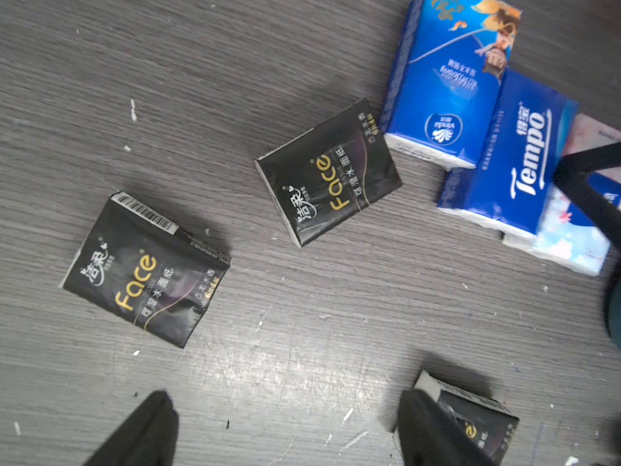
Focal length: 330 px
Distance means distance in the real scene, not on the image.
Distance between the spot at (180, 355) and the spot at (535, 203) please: 20.5 cm
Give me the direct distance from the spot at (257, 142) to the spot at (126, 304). 9.8 cm
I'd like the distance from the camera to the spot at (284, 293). 18.6 cm
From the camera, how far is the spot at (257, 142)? 17.1 cm
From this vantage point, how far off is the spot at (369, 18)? 17.9 cm
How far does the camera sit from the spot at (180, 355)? 17.4 cm
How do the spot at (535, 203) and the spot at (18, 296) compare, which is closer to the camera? the spot at (18, 296)
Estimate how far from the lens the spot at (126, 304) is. 14.3 cm
